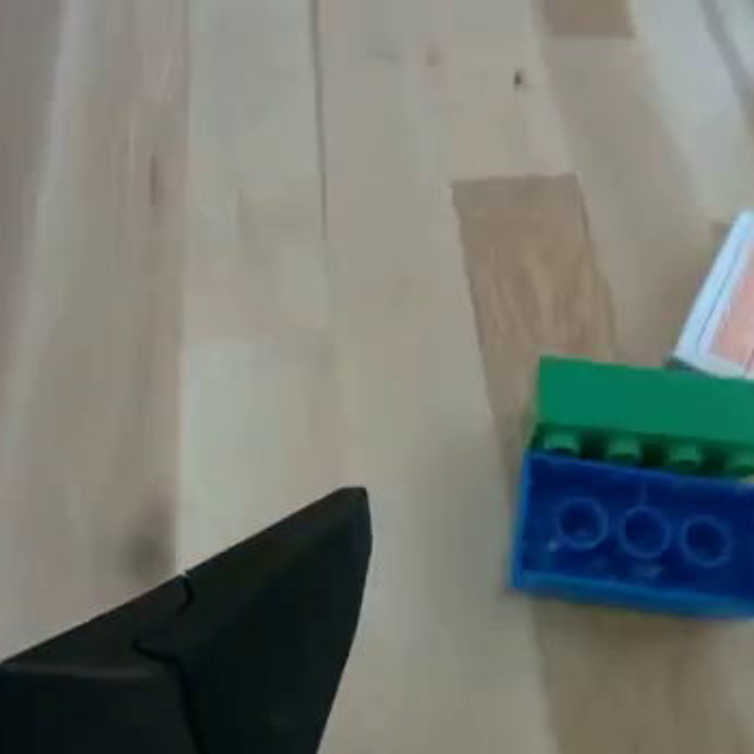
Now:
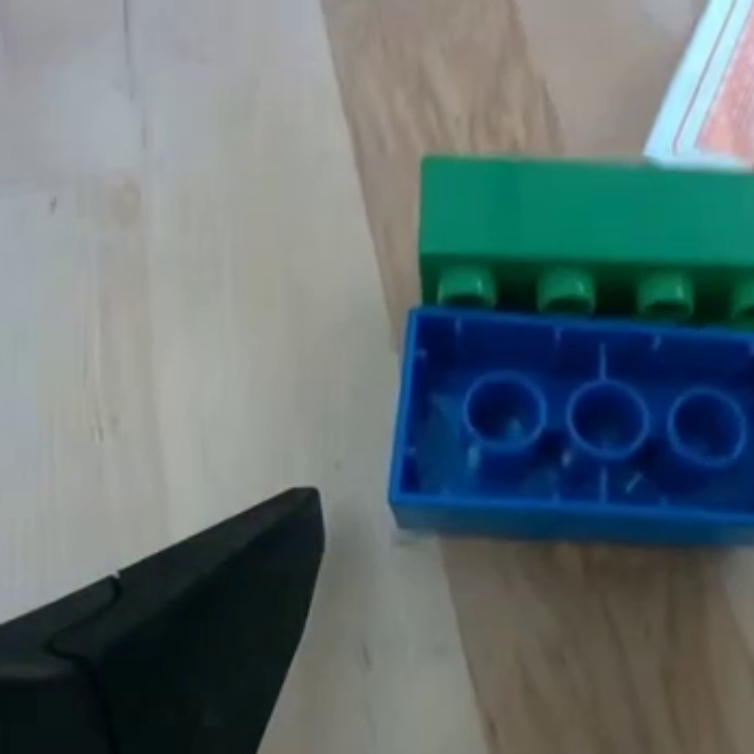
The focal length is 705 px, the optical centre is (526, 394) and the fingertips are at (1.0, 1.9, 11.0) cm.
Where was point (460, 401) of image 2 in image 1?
[554, 513]
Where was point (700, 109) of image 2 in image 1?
[714, 323]
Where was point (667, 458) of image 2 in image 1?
[679, 559]
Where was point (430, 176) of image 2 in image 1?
[545, 371]
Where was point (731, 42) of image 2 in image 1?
[737, 276]
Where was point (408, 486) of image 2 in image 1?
[524, 566]
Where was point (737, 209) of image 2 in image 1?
[732, 405]
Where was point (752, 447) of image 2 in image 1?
[733, 556]
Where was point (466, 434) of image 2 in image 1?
[558, 535]
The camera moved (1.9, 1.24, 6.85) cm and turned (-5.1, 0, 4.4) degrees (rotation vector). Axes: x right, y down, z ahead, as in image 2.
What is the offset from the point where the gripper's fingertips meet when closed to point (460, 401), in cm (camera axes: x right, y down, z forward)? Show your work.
Same point in image 1: (554, 513)
Lens distortion: small
Without the rotation = (554, 513) rotated by (5.1, 0, -4.4) degrees = (560, 447)
Shift in x = 560 - 460 = 100 px
Pixels from centre = 560 - 526 = 34 px
Depth = (focal length * move right - pixels from centre * move ahead) / shift = (705 * 1.9 - 34 * 6.85) / 100 = (1339.5 - 232.9) / 100 = 1106.6 / 100 = 11.1 cm
Right of the camera = (x - centre x) * depth / focal length = (460 - 526) * 11.1 / 705 = -1.0 cm
Down from the camera = (y - centre y) * depth / focal length = (401 - 394) * 11.1 / 705 = 0.1 cm
Offset = (right, down, depth) - fingertips = (-1.0, 0.1, 11.1) - (1.0, 1.9, 11.0) = (-2.0, -1.8, 0.1) cm
Between the fingers? maybe
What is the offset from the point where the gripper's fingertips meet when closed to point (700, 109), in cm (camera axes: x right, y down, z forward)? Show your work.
Same point in image 1: (714, 323)
Lens distortion: small
Without the rotation = (714, 323) rotated by (5.1, 0, -4.4) degrees = (708, 244)
Shift in y = 244 - 109 = 135 px
Pixels from centre = 244 - 394 = -150 px
Depth = (focal length * move down - pixels from centre * move ahead) / shift = (705 * 1.24 - (-150) * 6.85) / 135 = (874.2 - (-1027.5)) / 135 = 1901.7 / 135 = 14.1 cm
Right of the camera = (x - centre x) * depth / focal length = (700 - 526) * 14.1 / 705 = 3.5 cm
Down from the camera = (y - centre y) * depth / focal length = (109 - 394) * 14.1 / 705 = -5.7 cm
Offset = (right, down, depth) - fingertips = (3.5, -5.7, 14.1) - (1.0, 1.9, 11.0) = (2.5, -7.6, 3.1) cm
Between the fingers? no
